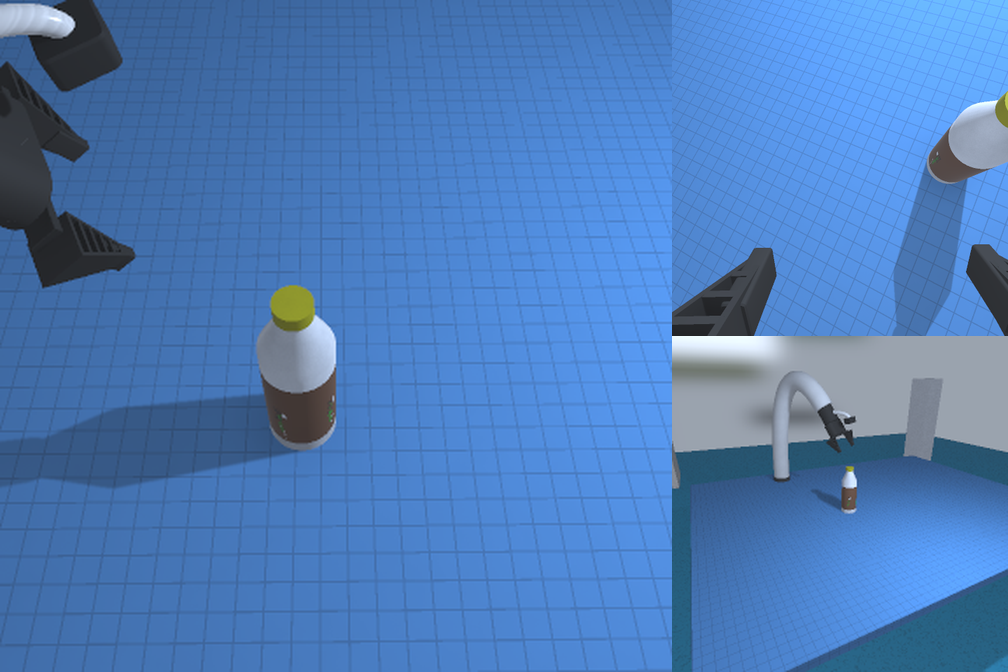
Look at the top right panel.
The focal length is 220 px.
> Which lies at the greater depth: point <726, 161> or the bottle at <990, 133>? Use a full sentence.
Ranking point <726, 161> and the bottle at <990, 133> by depth, the farther comes out as point <726, 161>.
> Which is the more distant of point <902, 135> and point <778, 64>? Use a full sentence.
Of point <902, 135> and point <778, 64>, the more remote from the camera is point <778, 64>.
> Point <688, 153>: less than 20 cm from camera?
No.
> how far away is point <999, 199> from the camera in this shot
Report lengths in cm. Use a full sentence.
Point <999, 199> lies at roughly 29.0 cm from the camera.
